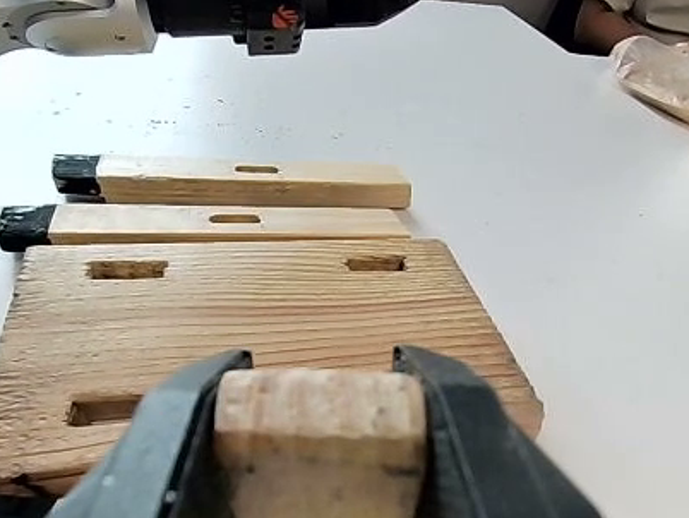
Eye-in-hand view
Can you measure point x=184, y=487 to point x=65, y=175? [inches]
Approx. 13.0 in
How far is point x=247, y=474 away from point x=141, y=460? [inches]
Approx. 0.7 in
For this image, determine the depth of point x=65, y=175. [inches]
Approx. 13.3 in
